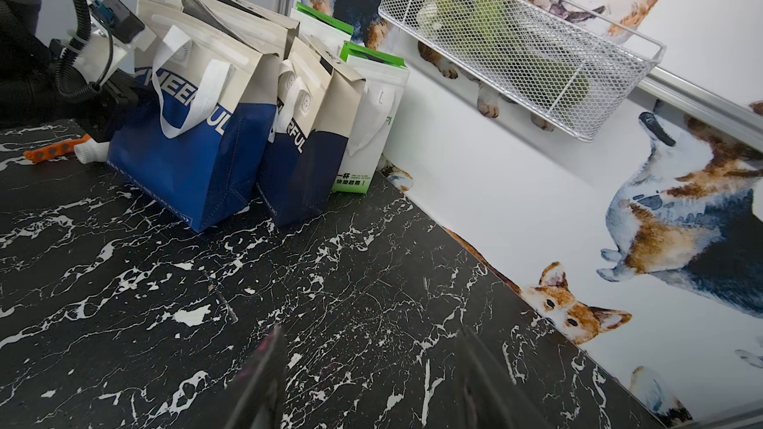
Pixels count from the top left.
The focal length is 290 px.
Cam-frame end effector up/down to face the white handle strap located at [174, 40]:
up
the bag located at [189, 143] fingertip range:
39 cm
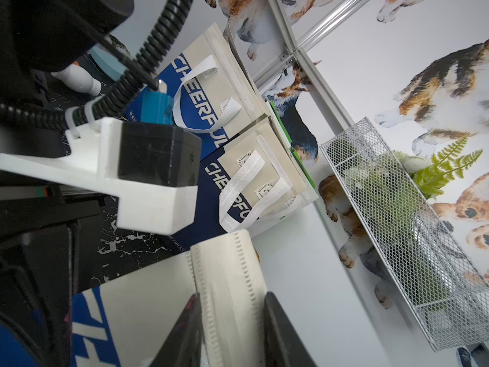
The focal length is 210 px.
Cam-frame end effector up/down to face the bag located at [218, 105]:
up
the white handle strap located at [206, 66] fingertip range:
39 cm
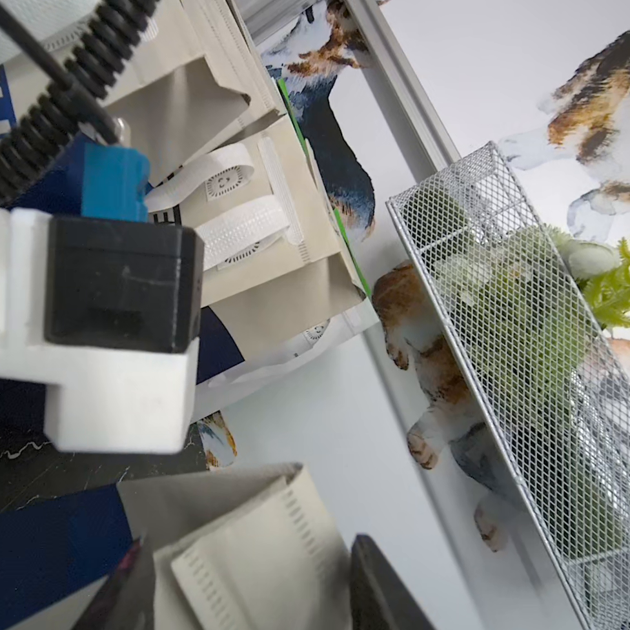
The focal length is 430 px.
Cam-frame end effector up/down to face the white handle strap located at [232, 155]:
up
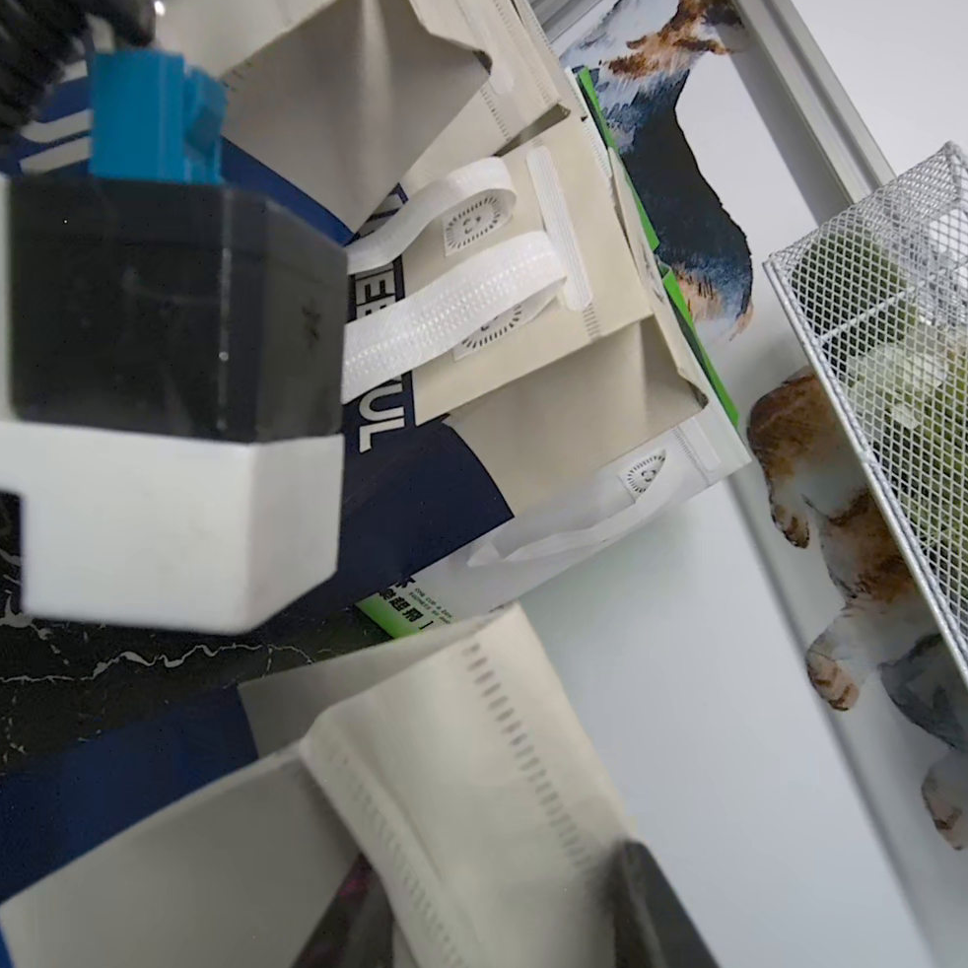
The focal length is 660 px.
Cam-frame end effector up/down to face the white handle strap located at [413, 330]:
up
